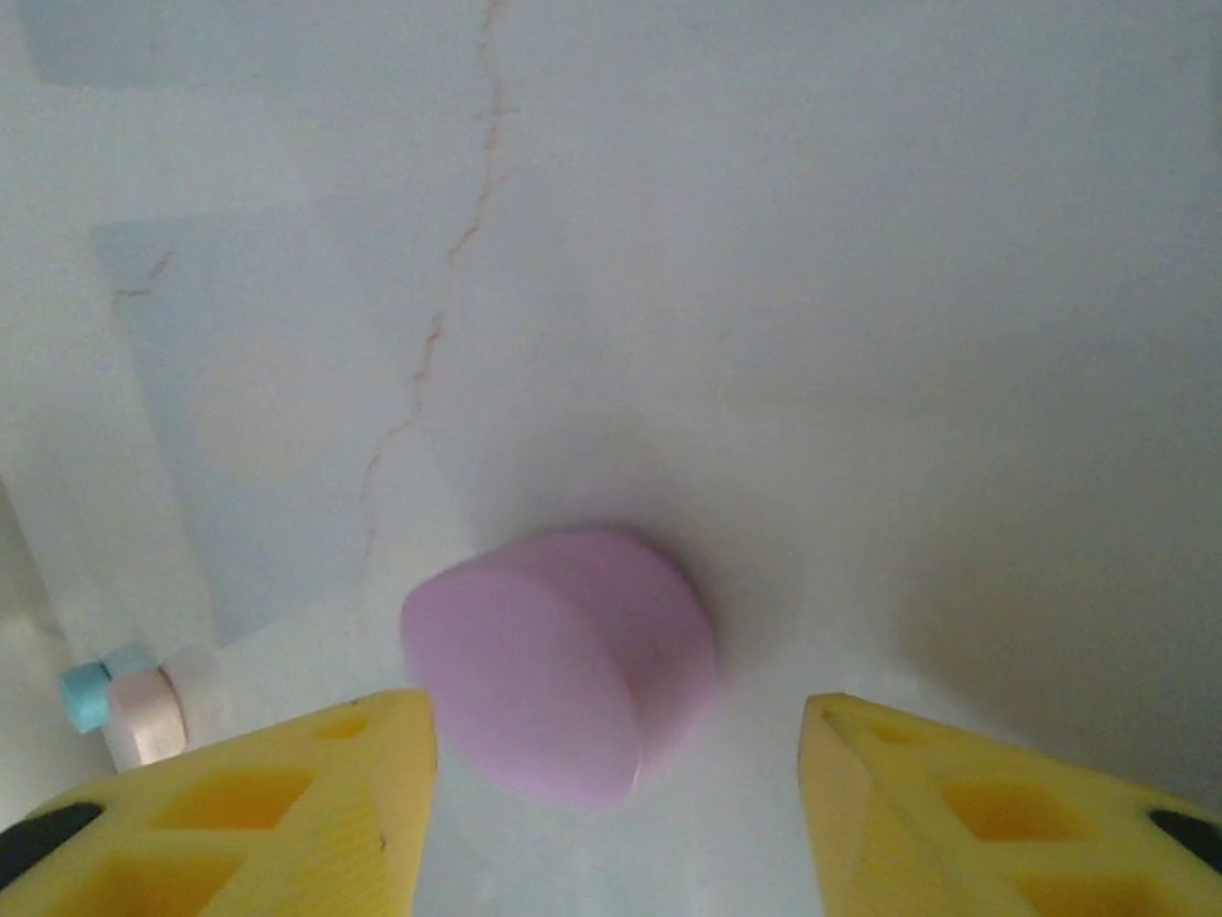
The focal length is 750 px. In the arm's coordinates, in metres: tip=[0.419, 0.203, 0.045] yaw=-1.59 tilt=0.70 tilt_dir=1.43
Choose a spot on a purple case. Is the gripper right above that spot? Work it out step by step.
Purple case: pixel (564, 660)
Where the gripper would land: (669, 684)
Error right in the image ≈ -0.014 m
Error up in the image ≈ 0.001 m
Image right, in the arm's axes = (cos(yaw), sin(yaw)) = (cos(-1.59), sin(-1.59)) = (-0.019, -1.000)
Image up, in the arm's axes = (-sin(yaw), cos(yaw)) = (1.000, -0.019)
Move = error right · image right + error up · image up = -0.014 · (-0.019, -1.000) + 0.001 · (1.000, -0.019) = (0.001, 0.014) m
New position = tip + move = (0.419, 0.203) + (0.001, 0.014) = (0.420, 0.217) m
Length of the move = √(0.001² + 0.014²) = 0.014 m
Lined up (within 0.02 m)? 0.014 < 0.02, so yes
